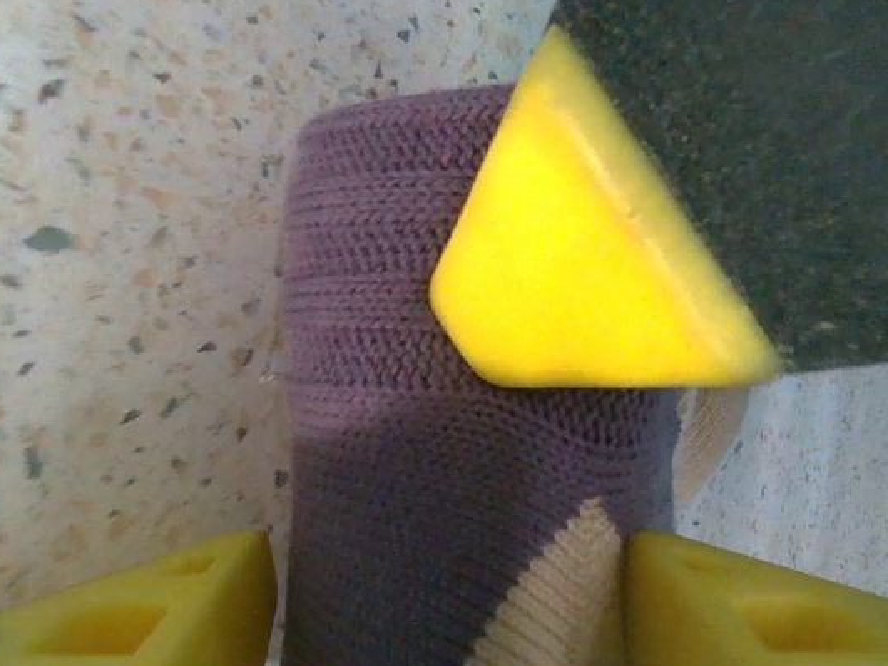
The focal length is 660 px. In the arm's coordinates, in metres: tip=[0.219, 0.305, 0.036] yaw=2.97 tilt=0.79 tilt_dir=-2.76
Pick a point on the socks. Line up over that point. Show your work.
Socks: pixel (400, 382)
Where the gripper would land: (445, 564)
Error right in the picture: about -0.010 m
Error up in the picture: about 0.028 m
Picture right, in the arm's axes = (cos(yaw), sin(yaw)) = (cos(2.97), sin(2.97)) = (-0.985, 0.171)
Picture up, in the arm's axes = (-sin(yaw), cos(yaw)) = (-0.171, -0.985)
Move = error right * picture right + error up * picture up = -0.010 * (-0.985, 0.171) + 0.028 * (-0.171, -0.985) = (0.005, -0.029) m
Goal = tip + move = (0.219, 0.305) + (0.005, -0.029) = (0.224, 0.276) m
Distance to move = sqrt(0.005^2 + (-0.029)^2) = 0.029 m
Lined up before moving (within 0.02 m)? 0.029 >= 0.02, so no
